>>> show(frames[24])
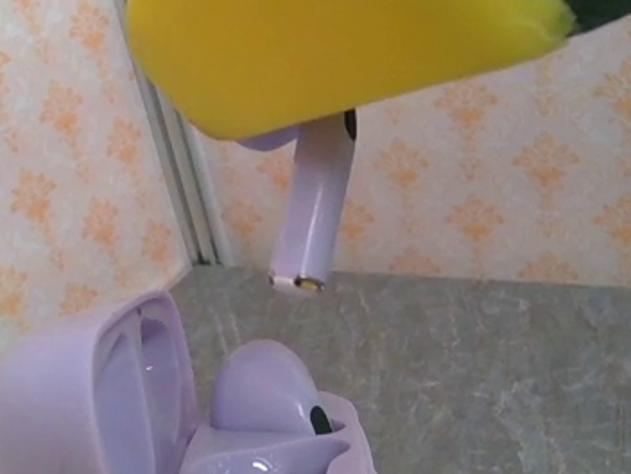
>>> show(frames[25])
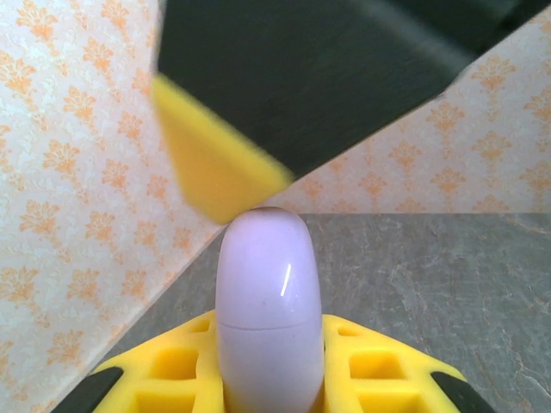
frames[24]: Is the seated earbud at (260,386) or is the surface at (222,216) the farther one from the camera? The surface at (222,216).
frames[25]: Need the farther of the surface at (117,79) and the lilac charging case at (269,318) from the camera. The surface at (117,79).
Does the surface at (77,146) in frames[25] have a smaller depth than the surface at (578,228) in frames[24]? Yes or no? Yes.
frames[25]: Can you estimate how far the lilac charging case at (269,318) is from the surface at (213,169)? 3.3 cm.
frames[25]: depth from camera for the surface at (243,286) 6.1 cm.
